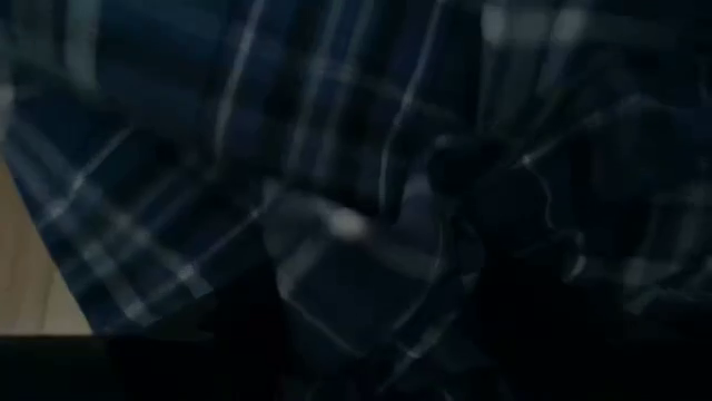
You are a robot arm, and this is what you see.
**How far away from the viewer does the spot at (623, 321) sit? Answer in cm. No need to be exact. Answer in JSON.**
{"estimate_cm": 6}

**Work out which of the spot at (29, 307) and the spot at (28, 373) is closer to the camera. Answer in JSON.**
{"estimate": "spot at (28, 373)"}

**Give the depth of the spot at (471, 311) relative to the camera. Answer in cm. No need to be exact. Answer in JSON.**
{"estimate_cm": 10}

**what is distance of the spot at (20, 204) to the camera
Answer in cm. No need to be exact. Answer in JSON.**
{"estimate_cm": 13}

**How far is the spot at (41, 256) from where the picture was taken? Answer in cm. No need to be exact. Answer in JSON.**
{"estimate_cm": 13}

